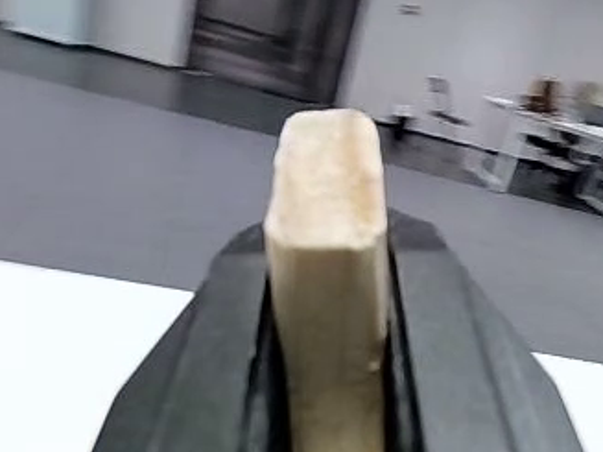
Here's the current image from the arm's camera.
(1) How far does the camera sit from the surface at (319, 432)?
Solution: 7.5 centimeters
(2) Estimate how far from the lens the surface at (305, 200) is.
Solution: 6.9 centimeters
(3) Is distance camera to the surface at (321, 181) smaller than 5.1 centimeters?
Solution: No
